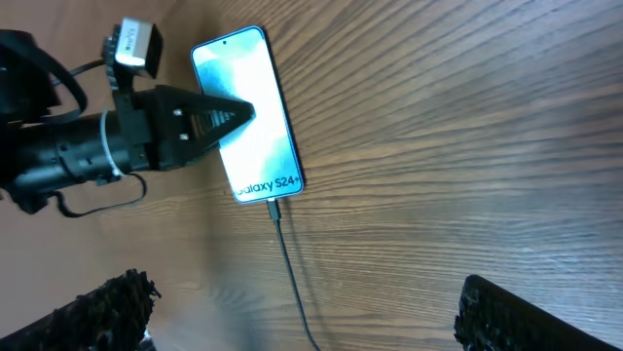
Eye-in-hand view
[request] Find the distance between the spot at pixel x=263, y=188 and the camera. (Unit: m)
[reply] approximately 0.328 meters
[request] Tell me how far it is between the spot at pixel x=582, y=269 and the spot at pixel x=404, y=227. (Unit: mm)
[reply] approximately 113 millimeters
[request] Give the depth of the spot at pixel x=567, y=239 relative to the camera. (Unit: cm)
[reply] approximately 19.1 centimeters
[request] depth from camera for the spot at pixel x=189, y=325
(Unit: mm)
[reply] approximately 658 millimeters
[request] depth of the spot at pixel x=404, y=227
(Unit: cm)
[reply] approximately 26.1 centimeters
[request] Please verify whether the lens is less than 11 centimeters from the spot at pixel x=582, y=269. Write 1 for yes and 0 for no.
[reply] 0
